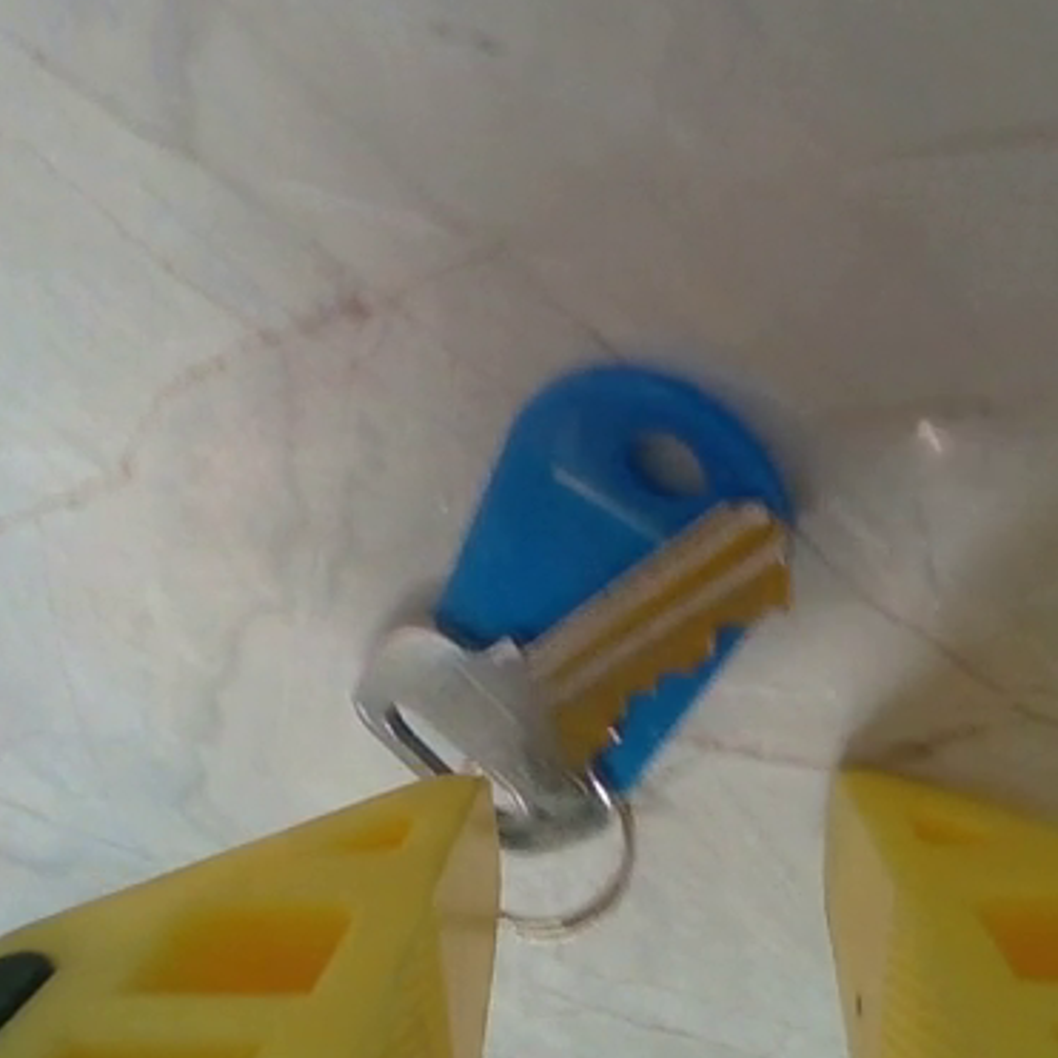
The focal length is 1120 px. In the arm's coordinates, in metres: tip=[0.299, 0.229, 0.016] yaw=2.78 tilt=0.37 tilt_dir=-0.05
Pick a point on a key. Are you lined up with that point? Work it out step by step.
Key: at (660, 620)
Where the gripper would land: (682, 771)
Error right in the picture ≈ 0.001 m
Error up in the picture ≈ 0.024 m
Picture right, in the arm's axes = (cos(yaw), sin(yaw)) = (cos(2.78), sin(2.78)) = (-0.935, 0.354)
Picture up, in the arm's axes = (-sin(yaw), cos(yaw)) = (-0.354, -0.935)
Move = error right * picture right + error up * picture up = 0.001 * (-0.935, 0.354) + 0.024 * (-0.354, -0.935) = (-0.009, -0.022) m
New position = tip + move = (0.299, 0.229) + (-0.009, -0.022) = (0.290, 0.207) m
Distance to move = sqrt((-0.009)^2 + (-0.022)^2) = 0.024 m
Lined up (within 0.02 m)? 0.024 >= 0.02, so no
